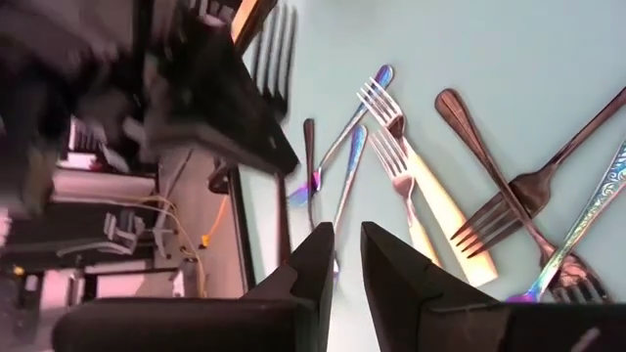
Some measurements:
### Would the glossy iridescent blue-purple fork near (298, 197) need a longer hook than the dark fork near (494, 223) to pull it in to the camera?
yes

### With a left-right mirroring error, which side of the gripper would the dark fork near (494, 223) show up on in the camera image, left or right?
left

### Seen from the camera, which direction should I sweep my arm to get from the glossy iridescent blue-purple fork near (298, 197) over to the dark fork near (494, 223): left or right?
right

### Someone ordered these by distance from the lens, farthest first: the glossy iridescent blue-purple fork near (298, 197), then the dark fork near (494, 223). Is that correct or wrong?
correct

